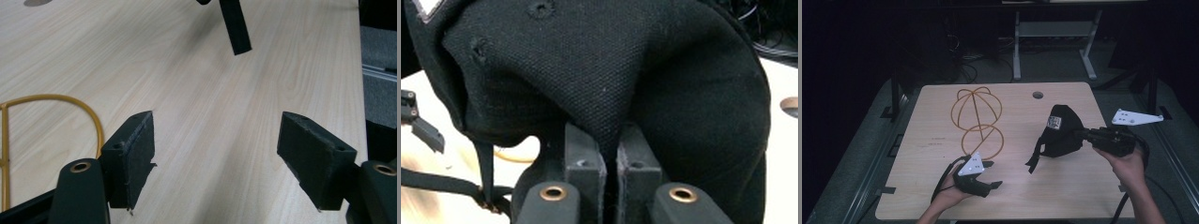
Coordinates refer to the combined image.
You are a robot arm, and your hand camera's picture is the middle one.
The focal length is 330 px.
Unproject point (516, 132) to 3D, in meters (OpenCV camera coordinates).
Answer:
(-0.031, 0.007, 0.118)

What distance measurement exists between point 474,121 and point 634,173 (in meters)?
0.077

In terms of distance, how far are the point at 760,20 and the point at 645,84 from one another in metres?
1.946

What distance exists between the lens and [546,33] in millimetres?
88

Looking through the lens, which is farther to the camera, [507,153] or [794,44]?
[794,44]

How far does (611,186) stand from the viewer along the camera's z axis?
0.088 m

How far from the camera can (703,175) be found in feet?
0.378

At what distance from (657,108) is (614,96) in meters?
0.028

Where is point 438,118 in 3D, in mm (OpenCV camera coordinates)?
(-246, 10, 476)

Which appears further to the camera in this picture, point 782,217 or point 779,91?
point 779,91

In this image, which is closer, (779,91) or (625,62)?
(625,62)

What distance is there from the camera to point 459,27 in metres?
0.093

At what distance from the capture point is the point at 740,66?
0.115 m

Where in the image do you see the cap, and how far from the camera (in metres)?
[601,50], 0.086 metres

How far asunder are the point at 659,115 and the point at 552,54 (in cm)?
4.2

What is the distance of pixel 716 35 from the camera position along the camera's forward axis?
0.347 ft

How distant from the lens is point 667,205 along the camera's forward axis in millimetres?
67

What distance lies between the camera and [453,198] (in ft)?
1.168
